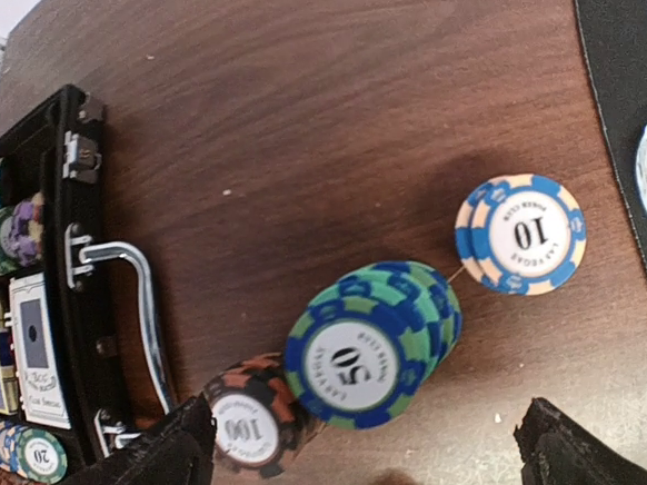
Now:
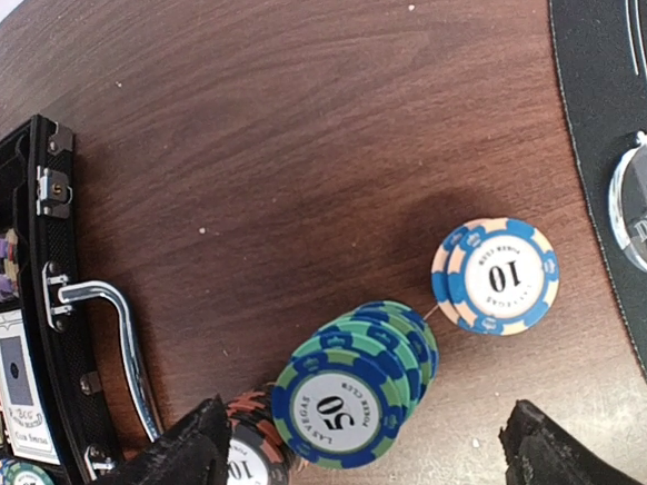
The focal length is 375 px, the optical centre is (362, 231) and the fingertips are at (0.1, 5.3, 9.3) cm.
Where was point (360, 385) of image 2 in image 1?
[378, 335]
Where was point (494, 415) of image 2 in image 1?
[518, 387]
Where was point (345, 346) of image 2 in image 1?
[363, 294]
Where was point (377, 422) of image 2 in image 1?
[394, 377]
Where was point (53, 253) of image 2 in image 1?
[78, 215]
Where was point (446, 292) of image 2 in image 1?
[470, 247]
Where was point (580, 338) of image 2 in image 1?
[609, 309]
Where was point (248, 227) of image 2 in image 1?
[273, 188]
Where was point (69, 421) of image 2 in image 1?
[82, 385]
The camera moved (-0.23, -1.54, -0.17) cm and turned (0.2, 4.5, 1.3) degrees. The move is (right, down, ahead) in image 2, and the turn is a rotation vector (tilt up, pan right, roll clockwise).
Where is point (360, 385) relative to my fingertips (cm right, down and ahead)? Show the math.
Match in image 1: (378, 335)
Lens distortion: too large to triangulate
Estimated depth ≈ 10.2 cm
Right of the camera ≈ -0.1 cm
Down from the camera ≈ 4.4 cm
Offset = (right, down, depth) - fingertips = (-0.1, 4.4, 10.2) - (0.1, 5.3, 9.3) = (-0.2, -0.9, 0.9) cm
If I closed now, would that point be between the fingertips? maybe
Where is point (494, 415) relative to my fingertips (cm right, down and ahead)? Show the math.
Match in image 1: (518, 387)
Lens distortion: too large to triangulate
Estimated depth ≈ 13.8 cm
Right of the camera ≈ 5.5 cm
Down from the camera ≈ 7.7 cm
Offset = (right, down, depth) - fingertips = (5.5, 7.7, 13.8) - (0.1, 5.3, 9.3) = (5.4, 2.4, 4.5) cm
If I closed now, would that point be between the fingertips? no
